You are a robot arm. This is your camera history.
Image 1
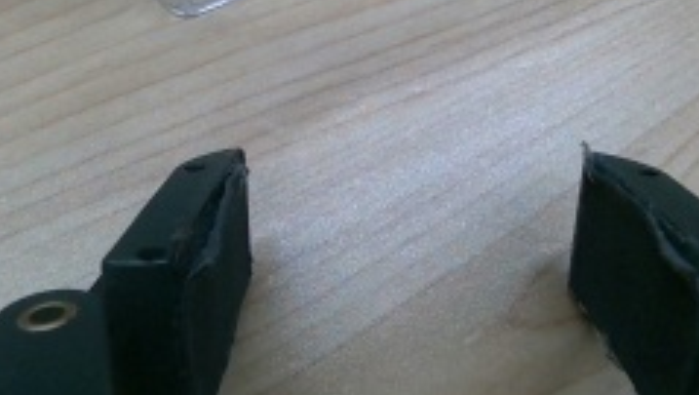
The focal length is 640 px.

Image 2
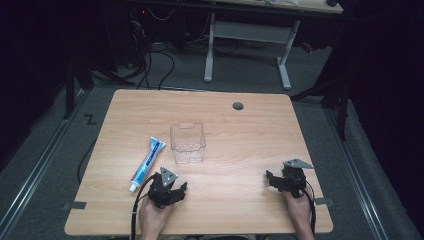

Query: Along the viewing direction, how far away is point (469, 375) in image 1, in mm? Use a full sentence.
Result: The distance from the camera to point (469, 375) in image 1 is 101 mm.
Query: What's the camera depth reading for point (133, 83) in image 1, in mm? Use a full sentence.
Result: In camera coordinates, point (133, 83) in image 1 has a depth of 127 mm.
